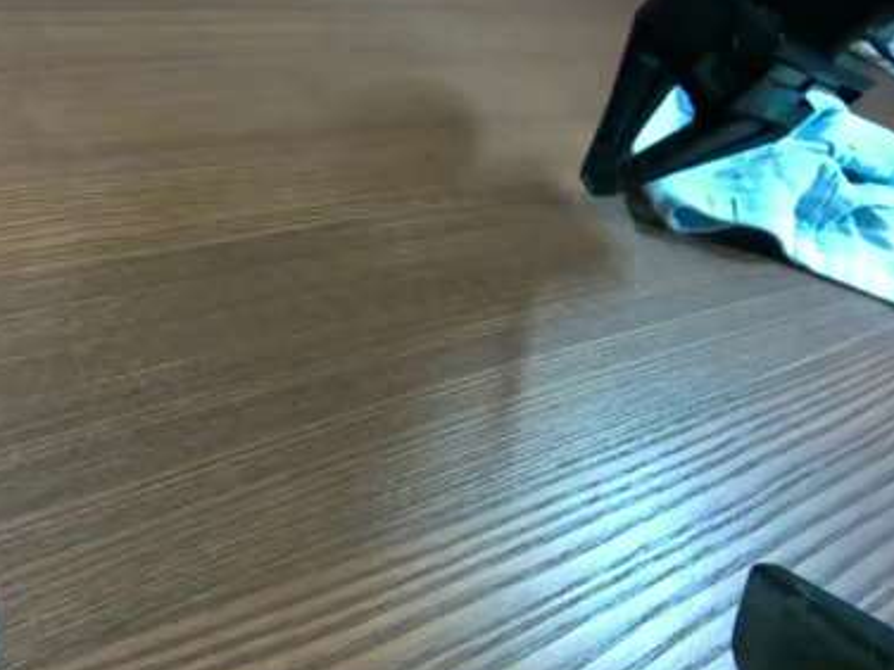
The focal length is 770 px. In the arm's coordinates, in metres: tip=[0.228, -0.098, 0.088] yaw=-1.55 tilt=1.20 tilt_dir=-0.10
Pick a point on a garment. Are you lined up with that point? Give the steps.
Garment: at (835, 188)
Going straight down, the gripper lands: below the picture
Gap right in the picture ≈ 0.279 m
Gap up in the picture ≈ 0.284 m
Picture right, in the arm's axes = (cos(yaw), sin(yaw)) = (cos(-1.55), sin(-1.55)) = (0.021, -1.000)
Picture up, in the arm's axes = (-sin(yaw), cos(yaw)) = (1.000, 0.021)
Move = gap right · picture right + gap up · picture up = 0.279 · (0.021, -1.000) + 0.284 · (1.000, 0.021) = (0.290, -0.273) m
New position = tip + move = (0.228, -0.098) + (0.290, -0.273) = (0.518, -0.371) m
Distance to move = √(0.290² + (-0.273)²) = 0.398 m
Lined up (within 0.02 m)? 0.398 ≥ 0.02, so no
